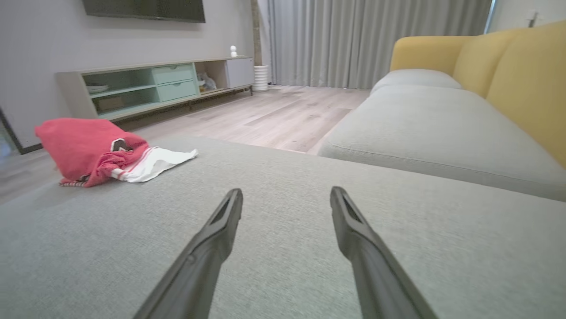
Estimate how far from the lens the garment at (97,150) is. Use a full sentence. Looking through the camera, the garment at (97,150) is about 36.0 cm away.
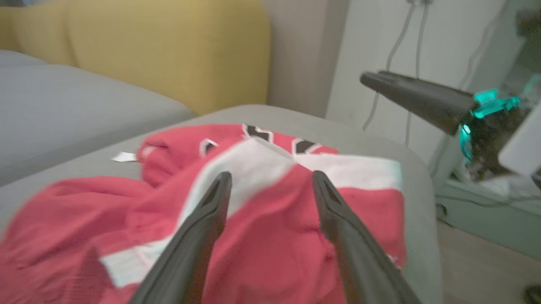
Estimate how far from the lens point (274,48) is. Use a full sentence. Looking through the camera, point (274,48) is about 82.0 cm away.
